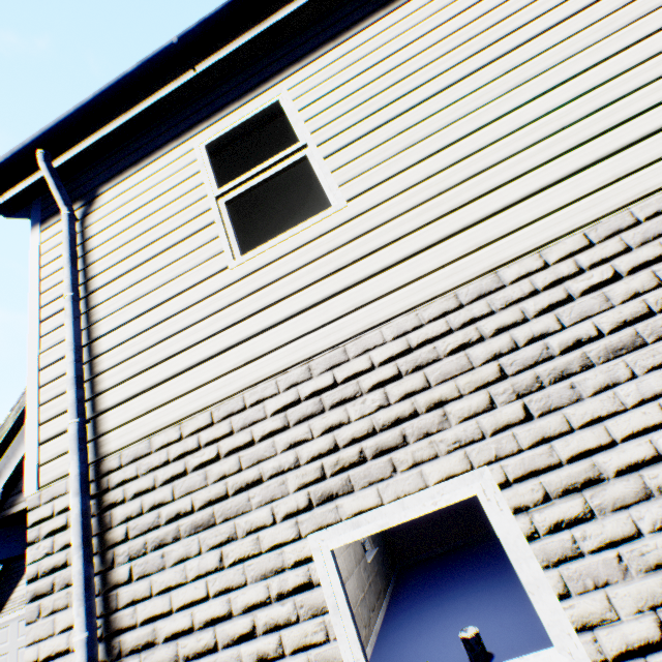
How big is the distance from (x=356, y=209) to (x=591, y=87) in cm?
169

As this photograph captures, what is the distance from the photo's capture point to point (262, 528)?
6.33 feet

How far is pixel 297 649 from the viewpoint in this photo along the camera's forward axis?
169 centimetres

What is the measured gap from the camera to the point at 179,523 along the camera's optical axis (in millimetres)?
2088

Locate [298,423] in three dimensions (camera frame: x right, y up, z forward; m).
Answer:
(-0.20, -0.58, 2.06)

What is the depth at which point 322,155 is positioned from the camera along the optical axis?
2.70m

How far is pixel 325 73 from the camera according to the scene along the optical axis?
3.00 metres

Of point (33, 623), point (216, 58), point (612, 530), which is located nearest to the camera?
point (612, 530)

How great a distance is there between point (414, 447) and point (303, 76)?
335 cm

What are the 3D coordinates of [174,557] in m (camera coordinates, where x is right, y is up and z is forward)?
(-0.96, -1.39, 2.03)

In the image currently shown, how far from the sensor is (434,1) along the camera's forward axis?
9.39ft

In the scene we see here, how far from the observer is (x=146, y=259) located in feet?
9.68

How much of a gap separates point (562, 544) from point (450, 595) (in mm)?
7210

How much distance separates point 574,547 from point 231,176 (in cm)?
485

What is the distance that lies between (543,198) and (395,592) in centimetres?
966

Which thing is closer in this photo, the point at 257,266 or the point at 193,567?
the point at 193,567

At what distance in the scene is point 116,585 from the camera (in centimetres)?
209

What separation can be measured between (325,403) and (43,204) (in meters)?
4.11

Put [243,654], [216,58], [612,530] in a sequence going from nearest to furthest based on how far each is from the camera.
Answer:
[612,530]
[243,654]
[216,58]

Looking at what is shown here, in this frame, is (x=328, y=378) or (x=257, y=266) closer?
(x=328, y=378)

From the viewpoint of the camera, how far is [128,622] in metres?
1.99

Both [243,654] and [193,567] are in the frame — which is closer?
[243,654]

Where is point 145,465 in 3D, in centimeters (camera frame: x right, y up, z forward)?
(-129, -94, 229)
